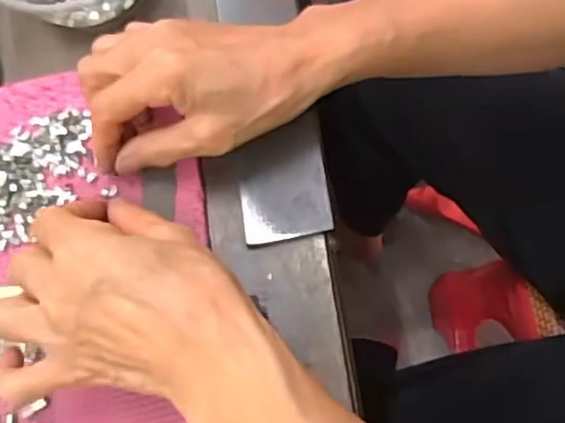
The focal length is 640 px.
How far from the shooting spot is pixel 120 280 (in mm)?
280

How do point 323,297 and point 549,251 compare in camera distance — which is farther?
point 549,251

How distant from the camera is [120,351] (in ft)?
0.931

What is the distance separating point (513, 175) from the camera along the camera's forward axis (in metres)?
0.589

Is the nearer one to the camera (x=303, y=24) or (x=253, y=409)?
(x=253, y=409)

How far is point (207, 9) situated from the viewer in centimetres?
41.3

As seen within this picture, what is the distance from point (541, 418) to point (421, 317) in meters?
0.505

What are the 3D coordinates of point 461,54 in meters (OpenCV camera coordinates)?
(0.102, -0.089, 0.352)

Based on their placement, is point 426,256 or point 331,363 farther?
point 426,256

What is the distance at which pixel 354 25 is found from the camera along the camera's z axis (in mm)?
333

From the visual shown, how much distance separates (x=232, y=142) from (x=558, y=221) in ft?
1.215

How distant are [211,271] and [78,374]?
0.246ft

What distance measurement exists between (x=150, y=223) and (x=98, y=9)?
6.23 inches

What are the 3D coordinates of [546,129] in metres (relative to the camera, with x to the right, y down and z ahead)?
(0.245, -0.076, 0.568)

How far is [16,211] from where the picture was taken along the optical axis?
1.233 ft

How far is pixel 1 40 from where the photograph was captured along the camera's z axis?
1.401ft

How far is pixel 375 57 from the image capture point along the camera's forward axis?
0.336 meters

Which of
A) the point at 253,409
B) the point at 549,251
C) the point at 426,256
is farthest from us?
the point at 426,256

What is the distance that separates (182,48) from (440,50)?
0.138 meters

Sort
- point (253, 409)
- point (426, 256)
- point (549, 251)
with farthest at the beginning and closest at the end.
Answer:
point (426, 256)
point (549, 251)
point (253, 409)

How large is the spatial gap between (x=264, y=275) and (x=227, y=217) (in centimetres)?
4.3

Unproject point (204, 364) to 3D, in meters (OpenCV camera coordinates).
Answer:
(-0.031, 0.062, 0.270)

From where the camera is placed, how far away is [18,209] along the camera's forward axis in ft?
1.232
